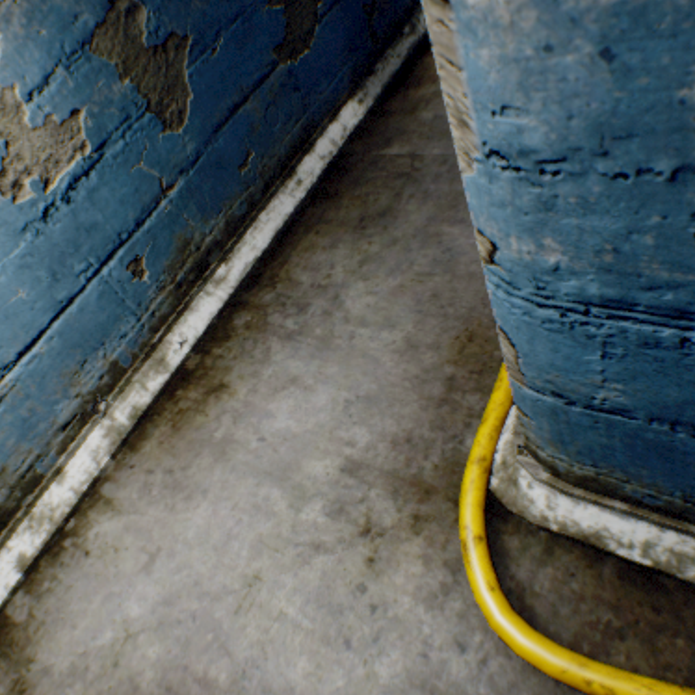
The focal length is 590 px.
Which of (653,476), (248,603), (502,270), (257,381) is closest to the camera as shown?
(502,270)

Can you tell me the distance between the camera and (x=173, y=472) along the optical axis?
2.44 m

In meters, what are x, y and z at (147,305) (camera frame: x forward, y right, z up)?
(2.69, -0.93, 0.19)

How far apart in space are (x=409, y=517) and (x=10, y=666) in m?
1.59

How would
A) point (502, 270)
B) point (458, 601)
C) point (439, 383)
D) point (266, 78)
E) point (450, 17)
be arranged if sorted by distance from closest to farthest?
1. point (450, 17)
2. point (502, 270)
3. point (458, 601)
4. point (439, 383)
5. point (266, 78)

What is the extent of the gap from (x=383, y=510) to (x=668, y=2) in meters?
1.67

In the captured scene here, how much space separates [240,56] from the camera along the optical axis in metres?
2.85

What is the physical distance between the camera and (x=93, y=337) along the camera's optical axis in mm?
2481

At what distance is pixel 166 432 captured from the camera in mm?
2595

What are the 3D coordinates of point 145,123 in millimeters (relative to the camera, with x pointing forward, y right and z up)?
(2487, -872, 959)

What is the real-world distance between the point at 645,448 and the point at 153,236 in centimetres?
211

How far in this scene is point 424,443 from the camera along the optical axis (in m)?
2.16

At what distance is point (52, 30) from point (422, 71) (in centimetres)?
236

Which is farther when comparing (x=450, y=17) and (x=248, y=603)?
(x=248, y=603)

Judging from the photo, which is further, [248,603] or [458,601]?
[248,603]

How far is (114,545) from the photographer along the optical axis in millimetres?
2305

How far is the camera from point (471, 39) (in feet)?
2.70

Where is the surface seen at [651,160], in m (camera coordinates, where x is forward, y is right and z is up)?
(0.84, 0.40, 0.25)

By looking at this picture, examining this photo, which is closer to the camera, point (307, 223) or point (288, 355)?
point (288, 355)

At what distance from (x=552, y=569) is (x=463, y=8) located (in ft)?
5.00

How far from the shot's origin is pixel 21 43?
2.01 m

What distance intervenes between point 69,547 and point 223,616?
829 millimetres

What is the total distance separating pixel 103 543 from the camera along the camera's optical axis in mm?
2328
